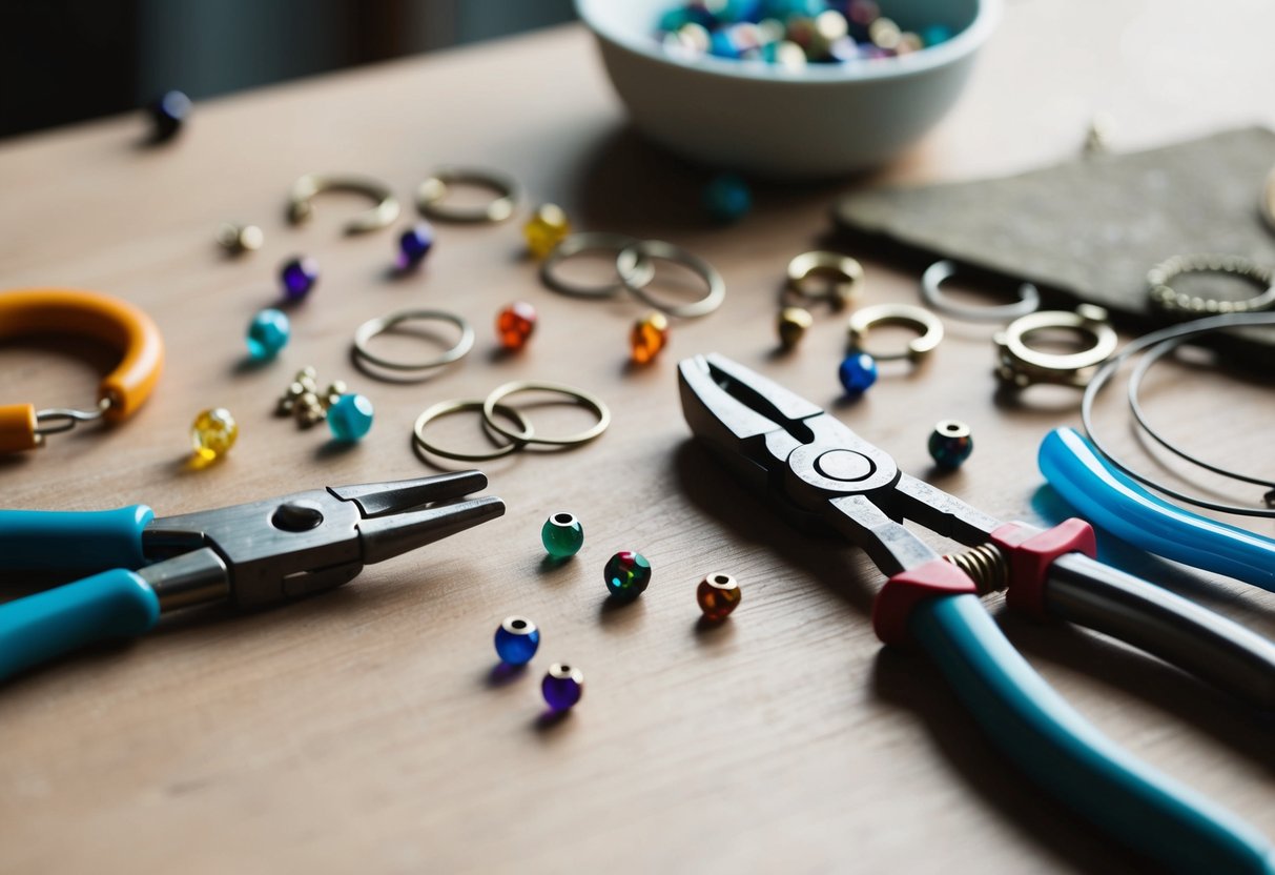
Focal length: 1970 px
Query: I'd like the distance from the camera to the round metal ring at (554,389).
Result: Looks like 33.0 cm.
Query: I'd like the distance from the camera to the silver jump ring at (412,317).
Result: Looks like 35.1 cm.
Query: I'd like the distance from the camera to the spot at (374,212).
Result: Looks like 38.5 cm.
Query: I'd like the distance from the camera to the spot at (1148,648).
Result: Looks like 27.3 cm.
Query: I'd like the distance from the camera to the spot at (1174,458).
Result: Looks like 31.8 cm.
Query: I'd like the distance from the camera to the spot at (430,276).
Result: Looks like 36.5 cm.
